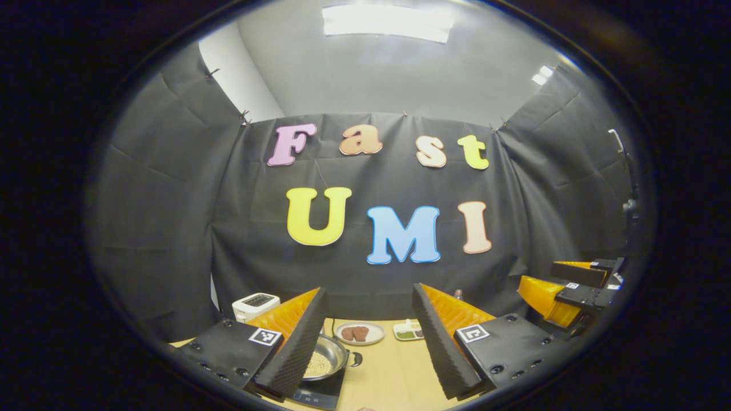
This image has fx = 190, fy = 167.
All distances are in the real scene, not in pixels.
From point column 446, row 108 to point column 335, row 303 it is 108.9 inches.
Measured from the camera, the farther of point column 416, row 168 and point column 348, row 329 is point column 416, row 168.
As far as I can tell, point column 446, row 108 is 79.9 inches from the camera.
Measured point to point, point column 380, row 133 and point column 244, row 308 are 50.0 inches apart.
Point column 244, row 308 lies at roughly 18.4 inches from the camera.
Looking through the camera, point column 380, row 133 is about 42.8 inches away.
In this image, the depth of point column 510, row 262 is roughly 26.5 inches.
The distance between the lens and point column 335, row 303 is 31.7 inches.
